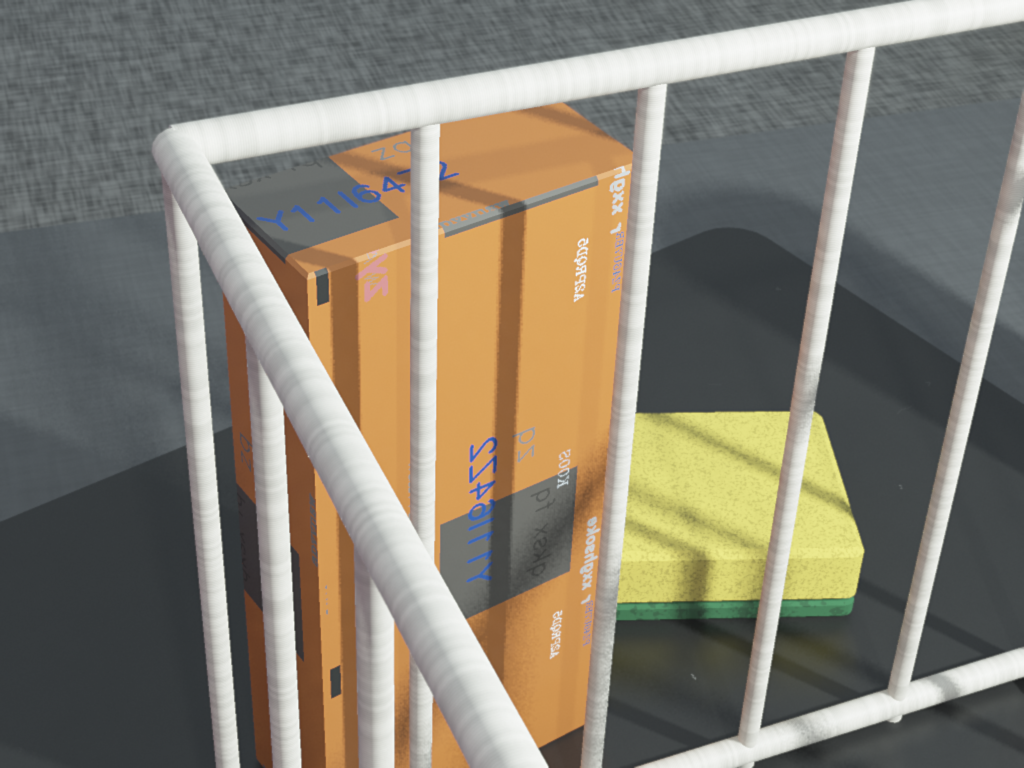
### between the box located at (493, 405) and the point at (658, 301) which is further from camera
the point at (658, 301)

### The box located at (493, 405) and the point at (860, 706): distance, in millimeters?
about 154 mm

### I need the actual distance from the point at (537, 618) to the point at (494, 251), not the on-screen one. [millimeters]
about 115 mm

### Does the point at (101, 179) or the point at (860, 706) sit farther from the camera?
the point at (101, 179)

### Which sits in front relative to the camera, the point at (494, 251) or the point at (19, 68)?
the point at (494, 251)

### Roughly how far is the point at (101, 179) from the point at (491, 311) in the actual scene, in millimeters?
about 1772 mm

### Depth of the point at (537, 618) from the viewer, in millimeters?
about 459 mm

